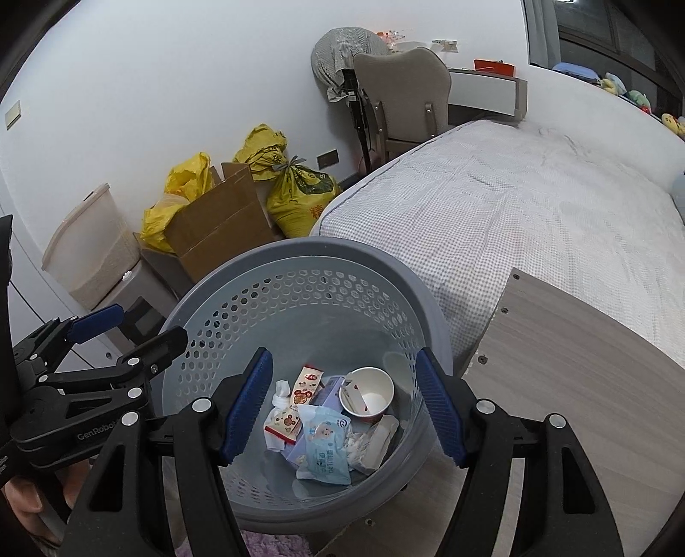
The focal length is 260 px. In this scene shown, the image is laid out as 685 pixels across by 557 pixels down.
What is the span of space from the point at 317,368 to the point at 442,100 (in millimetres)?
1111

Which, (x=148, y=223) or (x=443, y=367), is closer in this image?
(x=443, y=367)

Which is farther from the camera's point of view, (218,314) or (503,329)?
(218,314)

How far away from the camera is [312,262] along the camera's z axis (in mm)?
280

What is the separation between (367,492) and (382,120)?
1.378 metres

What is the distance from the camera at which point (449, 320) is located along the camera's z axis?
1.294 ft

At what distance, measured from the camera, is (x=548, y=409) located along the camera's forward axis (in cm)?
14.0

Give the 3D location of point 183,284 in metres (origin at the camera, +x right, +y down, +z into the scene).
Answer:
(-0.780, -0.039, 1.115)

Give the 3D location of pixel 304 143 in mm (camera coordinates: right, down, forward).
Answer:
(-222, -834, 1296)

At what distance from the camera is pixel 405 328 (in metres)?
0.236

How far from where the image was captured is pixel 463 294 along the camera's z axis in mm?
364

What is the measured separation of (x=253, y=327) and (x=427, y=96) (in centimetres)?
112.4

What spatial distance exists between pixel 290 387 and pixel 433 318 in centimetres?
29.1

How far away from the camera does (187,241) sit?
0.777m

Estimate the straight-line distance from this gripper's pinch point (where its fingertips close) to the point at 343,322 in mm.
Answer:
200

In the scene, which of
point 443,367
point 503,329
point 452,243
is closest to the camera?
point 443,367

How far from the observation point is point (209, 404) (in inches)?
2.91

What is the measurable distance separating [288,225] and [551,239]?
1.119 metres

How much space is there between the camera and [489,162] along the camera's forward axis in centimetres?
61.6

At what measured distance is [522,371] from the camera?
0.167 meters

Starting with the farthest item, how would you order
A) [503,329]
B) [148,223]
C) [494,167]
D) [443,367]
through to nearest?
[148,223] > [494,167] > [503,329] > [443,367]

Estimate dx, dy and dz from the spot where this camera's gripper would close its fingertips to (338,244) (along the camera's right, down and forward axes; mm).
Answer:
(-6, -83, 125)

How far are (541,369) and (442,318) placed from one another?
101 millimetres

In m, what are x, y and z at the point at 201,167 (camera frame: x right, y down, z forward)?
(-0.480, -0.419, 0.719)

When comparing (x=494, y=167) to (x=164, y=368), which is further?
(x=494, y=167)

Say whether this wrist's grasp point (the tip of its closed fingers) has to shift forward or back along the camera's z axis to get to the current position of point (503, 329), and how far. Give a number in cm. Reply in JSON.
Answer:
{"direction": "forward", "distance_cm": 6.6}

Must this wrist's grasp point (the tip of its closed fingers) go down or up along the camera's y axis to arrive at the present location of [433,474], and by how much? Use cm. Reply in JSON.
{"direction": "down", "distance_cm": 8.3}
